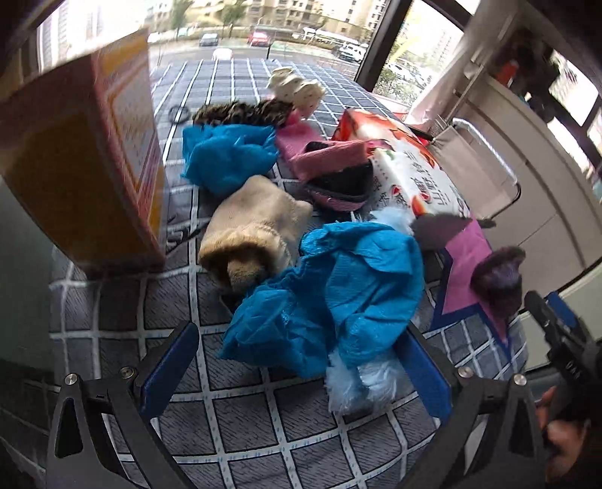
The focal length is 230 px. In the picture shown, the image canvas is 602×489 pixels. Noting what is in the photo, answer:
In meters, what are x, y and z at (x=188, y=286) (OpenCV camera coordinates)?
(-0.073, 0.020, 0.146)

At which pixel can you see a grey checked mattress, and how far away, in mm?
(263,425), 113 mm

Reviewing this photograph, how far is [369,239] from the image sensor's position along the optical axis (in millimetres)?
107

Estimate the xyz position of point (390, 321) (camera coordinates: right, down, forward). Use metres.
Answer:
(0.043, 0.029, 0.096)

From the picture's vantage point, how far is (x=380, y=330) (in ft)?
0.311

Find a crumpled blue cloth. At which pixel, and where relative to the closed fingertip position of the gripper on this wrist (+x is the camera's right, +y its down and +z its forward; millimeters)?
(331, 297), offset (18, -16, -23)

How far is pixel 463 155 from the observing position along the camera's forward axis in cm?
63.9

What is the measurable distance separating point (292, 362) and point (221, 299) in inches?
2.73

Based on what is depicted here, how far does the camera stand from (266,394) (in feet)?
0.407

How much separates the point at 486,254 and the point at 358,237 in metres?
0.250

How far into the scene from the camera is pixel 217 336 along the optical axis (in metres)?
0.136

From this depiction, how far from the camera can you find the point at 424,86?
2.993 feet

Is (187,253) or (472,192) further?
(472,192)

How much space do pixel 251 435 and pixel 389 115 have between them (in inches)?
19.38

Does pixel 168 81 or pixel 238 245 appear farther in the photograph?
pixel 168 81

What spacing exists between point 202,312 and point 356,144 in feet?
0.546

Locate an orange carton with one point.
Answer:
(83,151)

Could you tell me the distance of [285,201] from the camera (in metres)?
0.145

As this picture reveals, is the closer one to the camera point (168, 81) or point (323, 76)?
point (168, 81)

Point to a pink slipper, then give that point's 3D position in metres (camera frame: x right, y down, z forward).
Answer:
[331,169], at (0.029, -0.069, 0.172)

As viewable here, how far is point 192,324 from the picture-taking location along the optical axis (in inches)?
4.10
